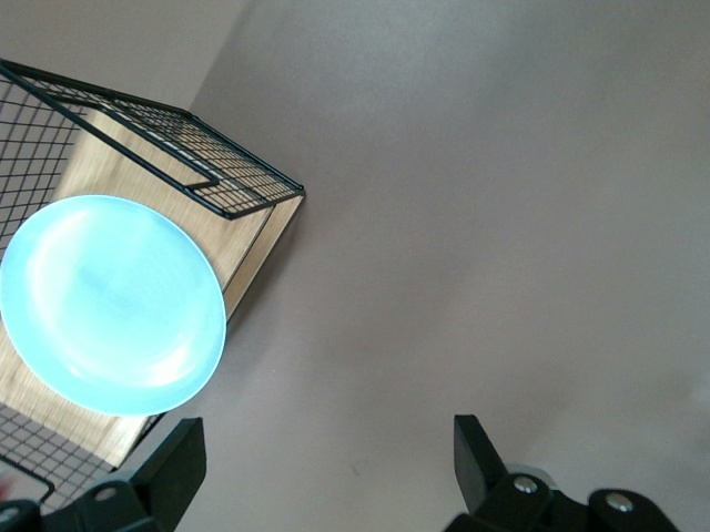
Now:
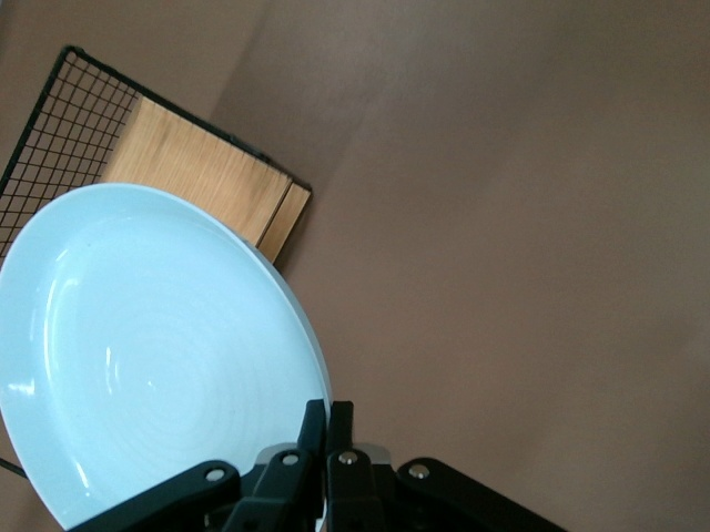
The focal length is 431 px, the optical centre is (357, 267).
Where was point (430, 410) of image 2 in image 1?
[411, 429]
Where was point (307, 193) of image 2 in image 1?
[299, 198]
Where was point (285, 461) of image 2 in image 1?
on the gripper
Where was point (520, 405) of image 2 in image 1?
[505, 433]
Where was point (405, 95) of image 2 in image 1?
[419, 93]
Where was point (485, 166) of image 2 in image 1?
[501, 184]
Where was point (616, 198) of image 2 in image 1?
[643, 234]
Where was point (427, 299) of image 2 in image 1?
[420, 321]
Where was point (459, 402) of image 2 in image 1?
[442, 425]
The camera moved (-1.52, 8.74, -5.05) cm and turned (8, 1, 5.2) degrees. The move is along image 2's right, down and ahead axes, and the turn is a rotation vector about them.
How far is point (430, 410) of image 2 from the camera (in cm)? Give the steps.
Same point in image 1: (411, 429)
Lens distortion: small
Without the rotation = (411, 429) rotated by (-8, -1, -5.2) degrees = (425, 496)
Shift in y = 496 − 410 = 86 px
Pixels from centre = 496 − 267 = 229 px
Depth = (focal length × move down − pixels from centre × move ahead) / shift = (431 × 8.74 − 229 × (-5.05)) / 86 = (3766.94 − (-1156.45)) / 86 = 4923.39 / 86 = 57.2 cm
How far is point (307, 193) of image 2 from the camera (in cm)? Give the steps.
Same point in image 1: (299, 198)
Lens distortion: small
Without the rotation = (299, 198) rotated by (-8, -1, -5.2) degrees = (289, 264)
Shift in y = 264 − 193 = 71 px
Pixels from centre = 264 − 267 = -3 px
Depth = (focal length × move down − pixels from centre × move ahead) / shift = (431 × 8.74 − (-3) × (-5.05)) / 71 = (3766.94 − 15.15) / 71 = 3751.79 / 71 = 52.8 cm
